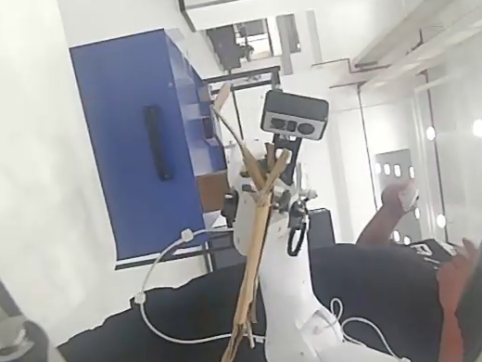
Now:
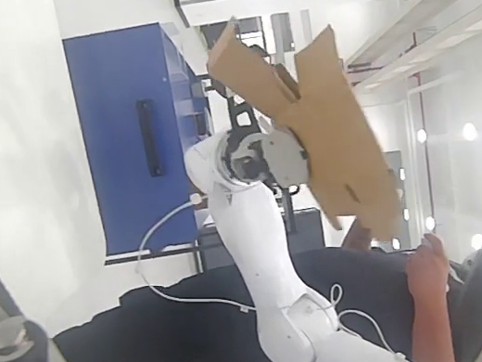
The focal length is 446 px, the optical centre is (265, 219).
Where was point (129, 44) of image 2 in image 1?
[135, 50]
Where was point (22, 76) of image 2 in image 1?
[30, 86]
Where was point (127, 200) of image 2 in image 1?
[135, 206]
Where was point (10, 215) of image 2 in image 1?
[21, 224]
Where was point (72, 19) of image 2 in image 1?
[79, 28]
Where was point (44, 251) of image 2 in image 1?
[54, 257]
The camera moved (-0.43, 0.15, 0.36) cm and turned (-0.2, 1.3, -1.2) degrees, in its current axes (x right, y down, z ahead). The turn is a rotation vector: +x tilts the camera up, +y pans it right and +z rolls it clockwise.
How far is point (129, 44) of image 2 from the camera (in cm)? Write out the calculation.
In image 1: (135, 50)
Lens distortion: small
With the camera's turn undone = (135, 50) rotated by (0.2, -1.3, 1.2) degrees = (127, 44)
Shift in x = 127 - 129 = -2 px, too small to triangulate
Estimated depth ~ 78.7 cm
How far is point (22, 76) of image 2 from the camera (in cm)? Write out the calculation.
In image 1: (30, 86)
Lens distortion: too large to triangulate
Estimated depth ~ 56.6 cm
